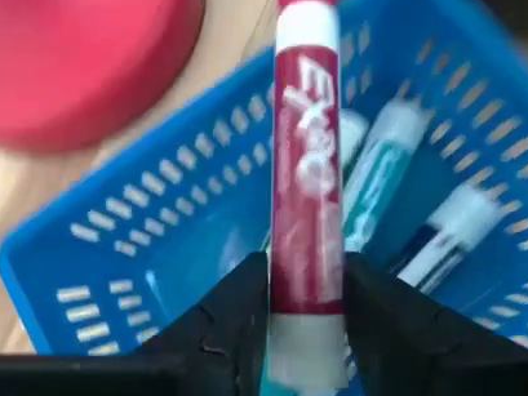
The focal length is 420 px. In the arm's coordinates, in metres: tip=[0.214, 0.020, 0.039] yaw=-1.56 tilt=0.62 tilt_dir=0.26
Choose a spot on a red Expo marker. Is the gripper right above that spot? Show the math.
Red Expo marker: pixel (304, 185)
Where the gripper would land: (307, 273)
Offset right in the image ~ 0.001 m
Offset up in the image ~ 0.019 m
Image right, in the arm's axes = (cos(yaw), sin(yaw)) = (cos(-1.56), sin(-1.56)) = (0.011, -1.000)
Image up, in the arm's axes = (-sin(yaw), cos(yaw)) = (1.000, 0.011)
Move = offset right * image right + offset up * image up = 0.001 * (0.011, -1.000) + 0.019 * (1.000, 0.011) = (0.019, -0.001) m
Target = tip + move = (0.214, 0.020) + (0.019, -0.001) = (0.233, 0.019) m
Length of the move = sqrt(0.019**2 + (-0.001)**2) = 0.019 m
Lined up (within 0.02 m)? 0.019 < 0.02, so yes
